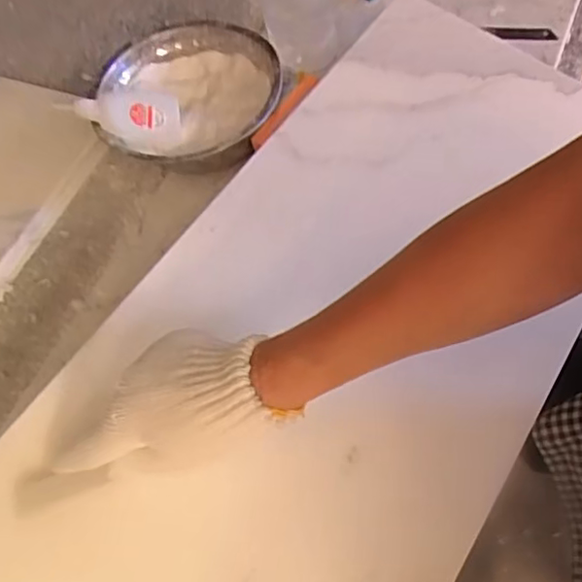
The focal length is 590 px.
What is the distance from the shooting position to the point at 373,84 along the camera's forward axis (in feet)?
1.810

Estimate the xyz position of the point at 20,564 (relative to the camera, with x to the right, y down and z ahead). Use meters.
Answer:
(-0.157, 0.169, 0.389)

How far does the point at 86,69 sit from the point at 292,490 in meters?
0.515

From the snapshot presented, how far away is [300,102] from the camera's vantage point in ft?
1.793

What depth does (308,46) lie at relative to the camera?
60.7 centimetres

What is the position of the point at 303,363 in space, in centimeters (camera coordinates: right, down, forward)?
(1.0, 4.3, 33.8)

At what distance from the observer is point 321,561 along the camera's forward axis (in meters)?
0.376

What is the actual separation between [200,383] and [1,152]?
39.0cm

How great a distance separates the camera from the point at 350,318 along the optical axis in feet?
1.108

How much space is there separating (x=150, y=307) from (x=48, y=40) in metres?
0.430

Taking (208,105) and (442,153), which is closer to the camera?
(442,153)

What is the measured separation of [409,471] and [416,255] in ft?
0.534

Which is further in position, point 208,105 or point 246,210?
point 208,105

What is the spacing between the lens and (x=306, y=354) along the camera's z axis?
33.9cm

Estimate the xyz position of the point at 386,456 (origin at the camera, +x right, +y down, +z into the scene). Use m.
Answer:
(0.069, 0.118, 0.403)

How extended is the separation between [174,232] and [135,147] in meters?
0.080

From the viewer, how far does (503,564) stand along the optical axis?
3.343 feet

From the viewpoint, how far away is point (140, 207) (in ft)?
1.943

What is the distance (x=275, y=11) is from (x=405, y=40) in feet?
0.392

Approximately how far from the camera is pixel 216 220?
0.493 metres
